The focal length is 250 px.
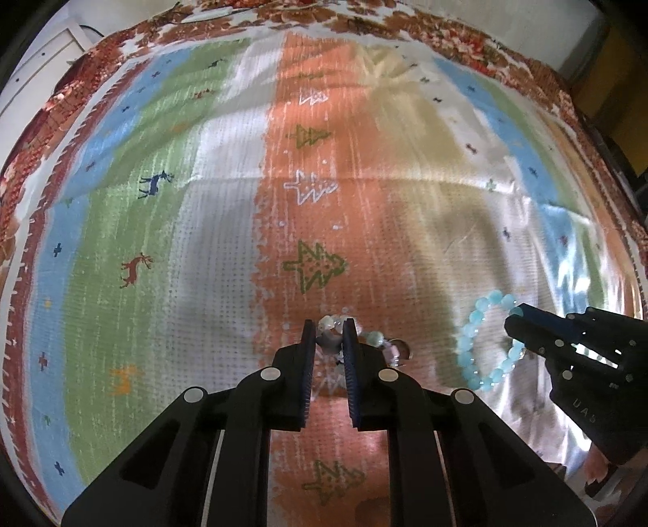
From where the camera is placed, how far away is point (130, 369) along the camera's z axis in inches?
4.72

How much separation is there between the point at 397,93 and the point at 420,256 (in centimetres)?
24.6

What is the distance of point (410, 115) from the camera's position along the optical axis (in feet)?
0.818

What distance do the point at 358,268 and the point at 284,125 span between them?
6.36 inches

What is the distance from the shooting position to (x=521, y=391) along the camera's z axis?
149mm

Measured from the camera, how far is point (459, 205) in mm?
204

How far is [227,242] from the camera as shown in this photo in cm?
16.6

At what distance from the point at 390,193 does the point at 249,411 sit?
7.51 inches

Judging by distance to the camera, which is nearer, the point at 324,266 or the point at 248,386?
the point at 248,386

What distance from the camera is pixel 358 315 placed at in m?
0.160

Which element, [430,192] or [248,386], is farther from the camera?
[430,192]

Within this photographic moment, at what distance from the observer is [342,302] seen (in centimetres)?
16.2

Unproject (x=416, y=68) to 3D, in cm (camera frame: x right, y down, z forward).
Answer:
(15.7, -35.2, 31.5)

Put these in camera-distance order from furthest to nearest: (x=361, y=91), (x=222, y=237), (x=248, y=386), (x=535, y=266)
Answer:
(x=361, y=91)
(x=535, y=266)
(x=222, y=237)
(x=248, y=386)

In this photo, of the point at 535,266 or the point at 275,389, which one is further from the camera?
the point at 535,266

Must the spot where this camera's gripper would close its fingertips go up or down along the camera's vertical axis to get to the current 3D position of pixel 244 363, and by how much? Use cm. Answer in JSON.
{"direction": "down", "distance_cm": 2.4}

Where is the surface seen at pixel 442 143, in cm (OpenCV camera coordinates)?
(12.8, -14.0, 23.4)

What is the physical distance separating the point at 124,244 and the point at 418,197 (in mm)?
254

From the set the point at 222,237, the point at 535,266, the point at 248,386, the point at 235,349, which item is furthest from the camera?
the point at 535,266

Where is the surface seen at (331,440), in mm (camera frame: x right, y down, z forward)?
(2, 108, 128)

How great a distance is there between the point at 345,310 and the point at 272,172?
0.126 metres

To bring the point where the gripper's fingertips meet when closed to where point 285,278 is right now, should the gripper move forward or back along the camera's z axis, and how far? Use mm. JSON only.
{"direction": "forward", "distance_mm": 32}

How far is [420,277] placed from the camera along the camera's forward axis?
0.175 meters

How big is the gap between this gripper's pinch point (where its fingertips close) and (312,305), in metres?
0.032

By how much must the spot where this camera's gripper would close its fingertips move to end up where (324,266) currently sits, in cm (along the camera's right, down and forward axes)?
(-0.3, -3.5, 3.9)

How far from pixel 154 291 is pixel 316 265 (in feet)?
0.388

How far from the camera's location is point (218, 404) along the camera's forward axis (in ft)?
0.203
